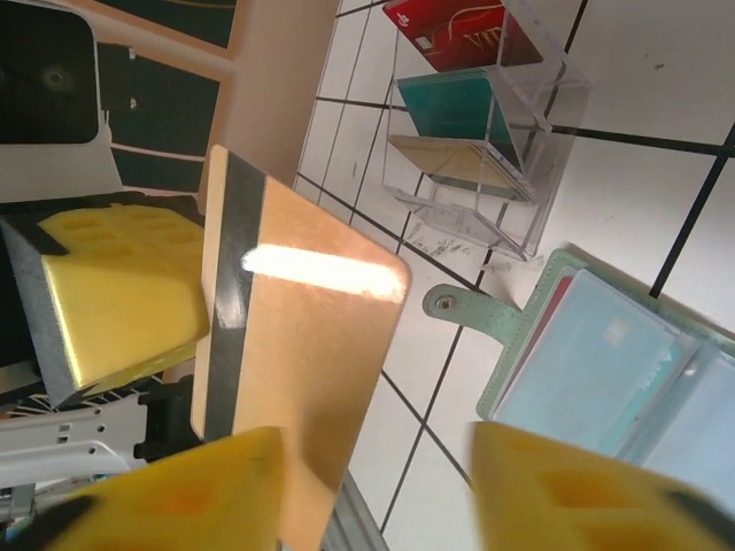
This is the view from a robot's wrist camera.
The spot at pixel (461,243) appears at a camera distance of 12 in.
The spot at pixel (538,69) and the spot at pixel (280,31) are 19 in apart.
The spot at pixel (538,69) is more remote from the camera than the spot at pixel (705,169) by 2 in.
